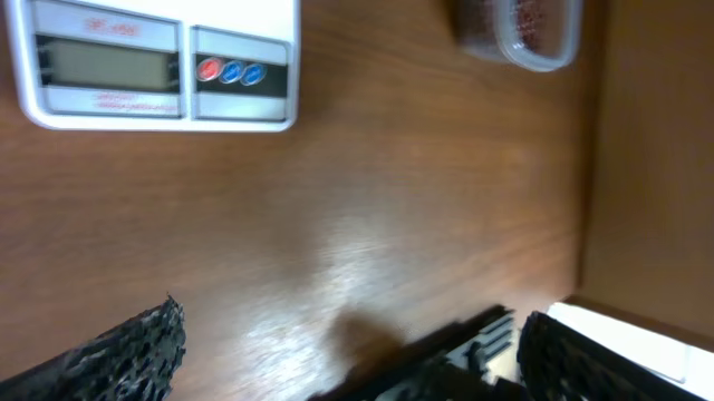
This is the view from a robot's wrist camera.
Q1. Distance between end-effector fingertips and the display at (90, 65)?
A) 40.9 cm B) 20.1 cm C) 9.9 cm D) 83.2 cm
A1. B) 20.1 cm

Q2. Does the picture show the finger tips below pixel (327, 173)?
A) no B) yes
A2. B) yes

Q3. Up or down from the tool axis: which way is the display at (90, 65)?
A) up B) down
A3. A) up

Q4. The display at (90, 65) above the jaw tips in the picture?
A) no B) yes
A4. B) yes

